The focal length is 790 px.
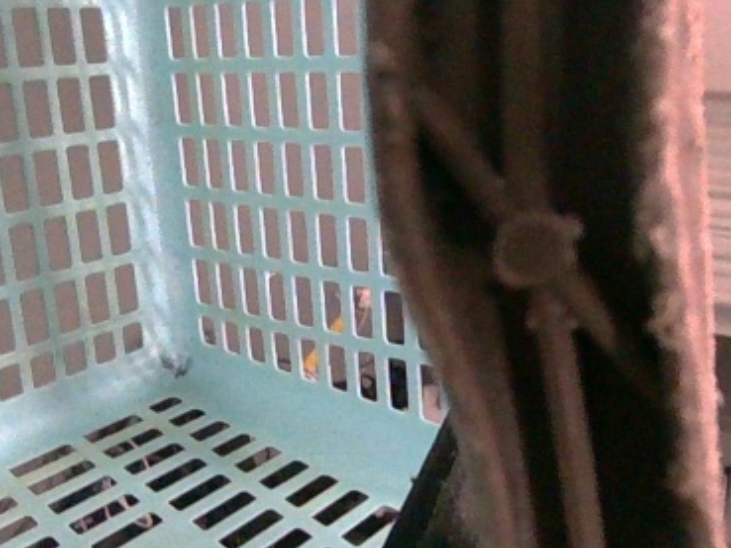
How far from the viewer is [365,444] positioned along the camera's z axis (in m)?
0.318

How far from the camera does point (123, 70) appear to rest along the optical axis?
339mm

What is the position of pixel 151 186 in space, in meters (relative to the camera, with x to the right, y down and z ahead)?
(-0.094, -0.039, 0.361)

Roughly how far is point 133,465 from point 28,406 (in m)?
0.051

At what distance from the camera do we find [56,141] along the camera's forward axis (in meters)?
0.326

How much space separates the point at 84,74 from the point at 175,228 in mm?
76

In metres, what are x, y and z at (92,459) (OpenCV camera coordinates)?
(-0.109, 0.075, 0.335)

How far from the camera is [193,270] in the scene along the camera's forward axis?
364 mm

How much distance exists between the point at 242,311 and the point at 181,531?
95 millimetres

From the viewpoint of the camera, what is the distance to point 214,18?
0.976 ft

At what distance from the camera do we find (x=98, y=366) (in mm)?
362

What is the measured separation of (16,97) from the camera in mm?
310

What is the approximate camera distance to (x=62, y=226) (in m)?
0.337

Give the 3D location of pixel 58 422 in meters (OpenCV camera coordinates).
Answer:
(-0.128, 0.062, 0.350)

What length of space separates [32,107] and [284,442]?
6.62 inches

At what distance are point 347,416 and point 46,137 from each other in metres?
0.163

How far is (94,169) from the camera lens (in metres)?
0.336

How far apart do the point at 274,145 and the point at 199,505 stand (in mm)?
139
